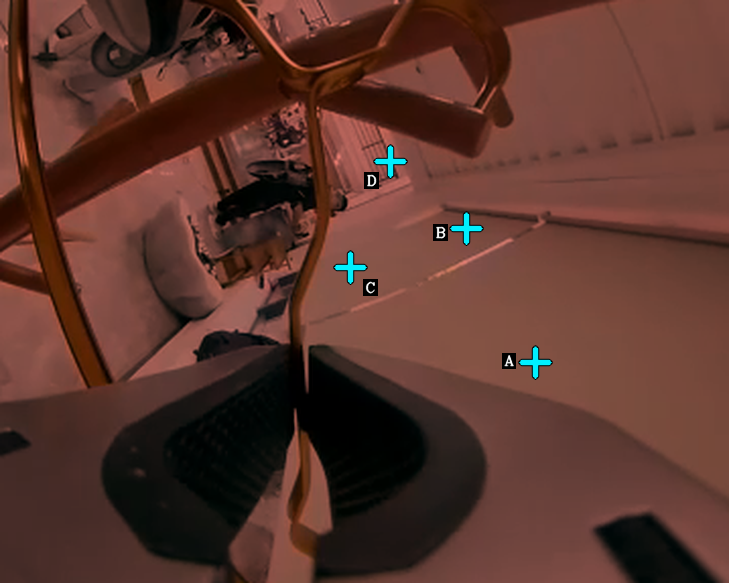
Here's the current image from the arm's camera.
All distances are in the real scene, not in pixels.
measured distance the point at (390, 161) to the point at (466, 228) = 4.55 m
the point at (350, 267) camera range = 2.79 m
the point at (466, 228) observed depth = 2.54 m
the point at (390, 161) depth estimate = 6.43 m
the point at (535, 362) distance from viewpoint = 0.93 m
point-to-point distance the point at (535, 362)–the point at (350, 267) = 2.02 m
